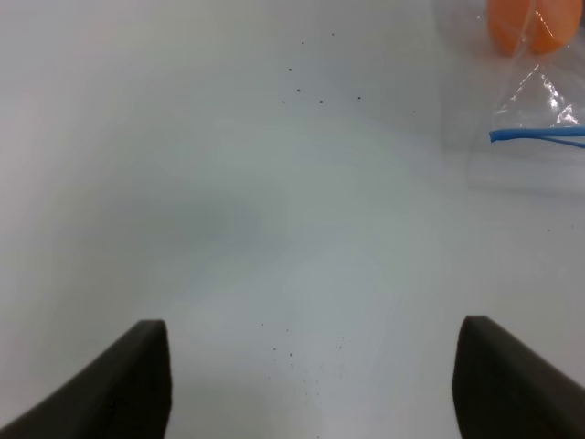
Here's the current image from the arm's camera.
further back: the point at [185, 300] or the point at [162, 82]: the point at [162, 82]
the point at [194, 159] depth estimate: 17 in
the point at [528, 25] observed depth: 20 in
the point at [432, 63] camera depth: 20 in
the point at [127, 222] depth estimate: 16 in
the point at [281, 390] camera distance: 14 in
